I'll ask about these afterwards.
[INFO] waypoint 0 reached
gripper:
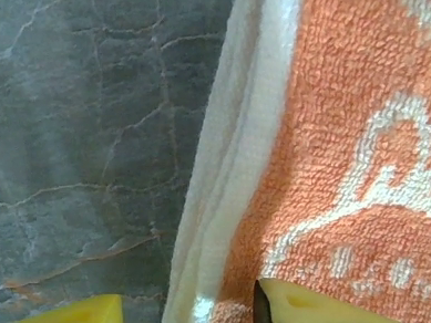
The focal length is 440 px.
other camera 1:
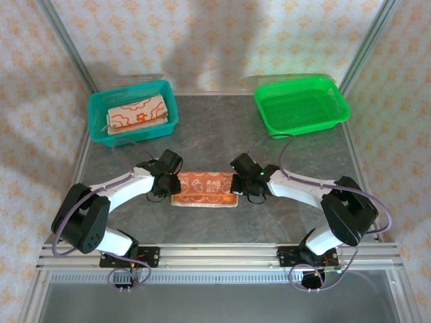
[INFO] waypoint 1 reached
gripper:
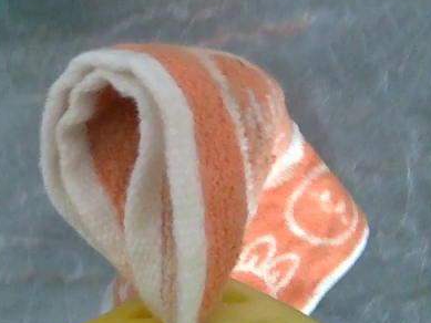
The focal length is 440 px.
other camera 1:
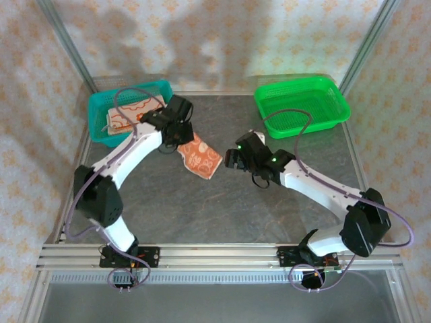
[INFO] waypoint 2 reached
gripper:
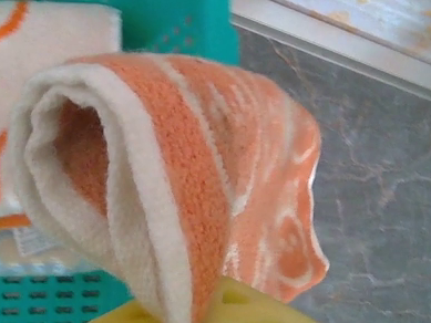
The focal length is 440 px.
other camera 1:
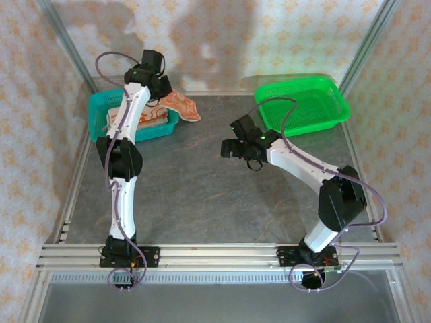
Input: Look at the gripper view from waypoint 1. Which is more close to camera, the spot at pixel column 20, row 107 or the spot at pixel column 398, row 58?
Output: The spot at pixel column 20, row 107.
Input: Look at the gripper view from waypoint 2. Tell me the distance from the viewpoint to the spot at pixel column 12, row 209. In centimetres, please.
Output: 21.6 cm.
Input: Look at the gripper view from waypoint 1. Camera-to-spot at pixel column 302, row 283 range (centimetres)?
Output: 25.9 cm.
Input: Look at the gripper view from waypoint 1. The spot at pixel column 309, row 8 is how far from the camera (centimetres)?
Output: 27.2 cm.
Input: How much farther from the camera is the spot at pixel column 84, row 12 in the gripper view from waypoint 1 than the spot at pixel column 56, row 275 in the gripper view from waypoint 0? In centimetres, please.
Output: 13.5 cm.
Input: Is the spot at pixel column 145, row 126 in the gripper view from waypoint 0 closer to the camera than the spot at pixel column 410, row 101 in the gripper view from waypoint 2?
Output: Yes.
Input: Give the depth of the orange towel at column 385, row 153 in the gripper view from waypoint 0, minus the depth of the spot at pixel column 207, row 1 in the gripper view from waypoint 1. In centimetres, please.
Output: -16.2 cm.
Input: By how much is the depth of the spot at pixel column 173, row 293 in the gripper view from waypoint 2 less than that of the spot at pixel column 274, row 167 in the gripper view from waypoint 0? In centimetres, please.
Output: 2.1 cm.
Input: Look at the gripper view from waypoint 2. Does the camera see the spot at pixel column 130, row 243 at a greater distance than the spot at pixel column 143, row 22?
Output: No.
